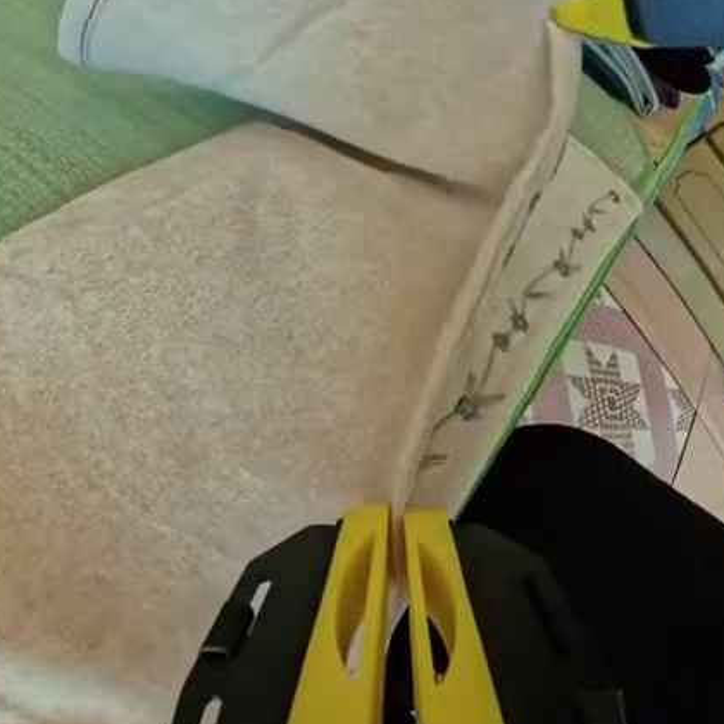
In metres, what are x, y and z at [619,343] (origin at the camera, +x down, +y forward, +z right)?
(-0.095, 1.348, 0.756)

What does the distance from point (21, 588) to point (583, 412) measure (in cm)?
124.5

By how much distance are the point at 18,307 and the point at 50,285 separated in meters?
0.018

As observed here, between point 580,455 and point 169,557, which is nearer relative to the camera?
point 169,557

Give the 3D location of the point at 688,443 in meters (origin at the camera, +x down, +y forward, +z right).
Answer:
(0.201, 1.380, 1.083)

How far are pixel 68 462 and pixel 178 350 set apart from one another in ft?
0.223

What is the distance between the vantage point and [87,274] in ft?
0.705

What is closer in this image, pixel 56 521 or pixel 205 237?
pixel 56 521

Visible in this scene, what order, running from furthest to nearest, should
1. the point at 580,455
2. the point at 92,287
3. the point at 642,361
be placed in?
the point at 642,361 → the point at 580,455 → the point at 92,287

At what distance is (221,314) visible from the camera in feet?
0.747

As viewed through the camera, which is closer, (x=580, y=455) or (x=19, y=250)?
(x=19, y=250)

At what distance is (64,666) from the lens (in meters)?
0.146

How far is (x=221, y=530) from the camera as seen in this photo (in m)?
0.191

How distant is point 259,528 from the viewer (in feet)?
0.641

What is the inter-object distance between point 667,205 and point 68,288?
5.846 feet

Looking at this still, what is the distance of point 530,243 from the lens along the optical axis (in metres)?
0.349

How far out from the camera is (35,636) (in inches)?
5.79

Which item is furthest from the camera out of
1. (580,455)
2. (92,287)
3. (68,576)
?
(580,455)

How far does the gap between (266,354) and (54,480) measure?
0.108 metres

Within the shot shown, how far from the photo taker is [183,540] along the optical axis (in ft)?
0.605

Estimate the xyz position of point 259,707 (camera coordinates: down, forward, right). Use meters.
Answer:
(0.052, 0.062, -0.018)

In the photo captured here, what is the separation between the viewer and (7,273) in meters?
0.202

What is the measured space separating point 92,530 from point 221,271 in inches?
5.18
